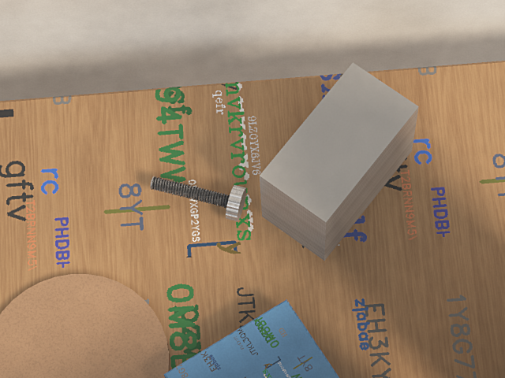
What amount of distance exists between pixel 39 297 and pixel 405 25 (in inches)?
11.25

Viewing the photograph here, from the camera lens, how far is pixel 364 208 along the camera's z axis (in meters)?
0.917

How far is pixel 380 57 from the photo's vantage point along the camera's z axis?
1.053 meters

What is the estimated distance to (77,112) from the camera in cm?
94.7

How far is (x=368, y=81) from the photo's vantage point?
882 millimetres

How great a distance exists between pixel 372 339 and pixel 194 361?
9.9 centimetres

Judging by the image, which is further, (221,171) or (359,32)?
(359,32)

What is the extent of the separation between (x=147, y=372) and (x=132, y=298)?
0.043 metres

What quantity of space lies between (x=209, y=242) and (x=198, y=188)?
0.100 ft

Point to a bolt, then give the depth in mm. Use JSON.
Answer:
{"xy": [205, 195], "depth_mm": 913}

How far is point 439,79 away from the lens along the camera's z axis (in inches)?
37.34

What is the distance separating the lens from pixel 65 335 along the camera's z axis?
895 mm

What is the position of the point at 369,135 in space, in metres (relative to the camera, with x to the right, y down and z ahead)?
(0.061, -0.028, 0.871)

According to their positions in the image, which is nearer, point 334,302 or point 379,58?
point 334,302

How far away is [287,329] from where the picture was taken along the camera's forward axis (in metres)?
0.869

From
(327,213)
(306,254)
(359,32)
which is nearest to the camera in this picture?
(327,213)

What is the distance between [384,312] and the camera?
0.899m

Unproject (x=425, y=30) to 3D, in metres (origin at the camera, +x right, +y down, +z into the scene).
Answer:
(0.107, -0.098, 1.023)
